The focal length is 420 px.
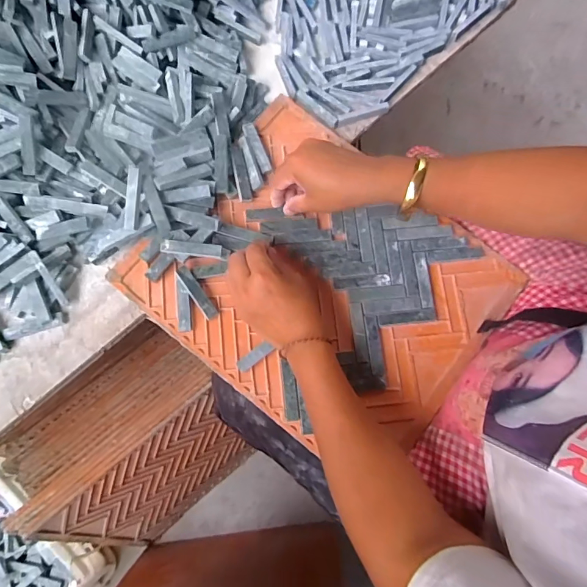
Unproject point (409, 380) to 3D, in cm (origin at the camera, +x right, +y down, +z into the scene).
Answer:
(12.1, 9.1, 44.1)

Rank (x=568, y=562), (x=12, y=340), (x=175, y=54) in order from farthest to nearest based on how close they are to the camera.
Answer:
1. (x=175, y=54)
2. (x=12, y=340)
3. (x=568, y=562)

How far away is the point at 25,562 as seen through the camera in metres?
0.70

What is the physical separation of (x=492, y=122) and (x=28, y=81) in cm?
91.7

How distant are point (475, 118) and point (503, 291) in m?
0.68

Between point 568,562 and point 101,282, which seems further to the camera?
point 101,282

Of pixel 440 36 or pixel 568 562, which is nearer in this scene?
pixel 568 562

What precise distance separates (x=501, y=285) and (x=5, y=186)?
554 mm

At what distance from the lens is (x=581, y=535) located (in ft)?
0.72

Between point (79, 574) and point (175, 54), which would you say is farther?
point (79, 574)

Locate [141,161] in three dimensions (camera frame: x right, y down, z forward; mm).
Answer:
(-168, -146, 468)

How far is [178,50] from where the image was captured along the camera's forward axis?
49.2 centimetres

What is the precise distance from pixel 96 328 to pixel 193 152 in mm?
215

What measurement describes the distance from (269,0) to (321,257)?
1.144ft

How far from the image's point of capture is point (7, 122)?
46.0cm

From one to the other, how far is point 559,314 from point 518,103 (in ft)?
2.61

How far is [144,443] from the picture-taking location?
58.2cm

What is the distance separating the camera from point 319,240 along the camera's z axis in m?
0.47

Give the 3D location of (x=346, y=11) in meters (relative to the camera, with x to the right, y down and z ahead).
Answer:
(0.065, -0.346, 0.518)

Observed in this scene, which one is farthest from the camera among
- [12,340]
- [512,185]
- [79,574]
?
[79,574]

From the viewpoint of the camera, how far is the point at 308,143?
40.0 cm

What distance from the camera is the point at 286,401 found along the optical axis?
1.403 feet

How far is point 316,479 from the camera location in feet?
1.41
